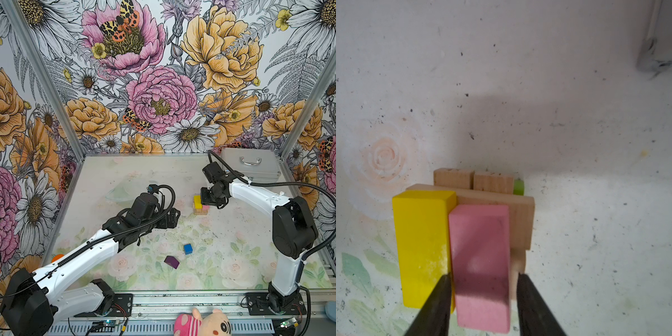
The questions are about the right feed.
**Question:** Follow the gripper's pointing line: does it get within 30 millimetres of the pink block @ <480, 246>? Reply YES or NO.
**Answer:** YES

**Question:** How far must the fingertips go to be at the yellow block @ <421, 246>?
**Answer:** Approx. 1.4 inches

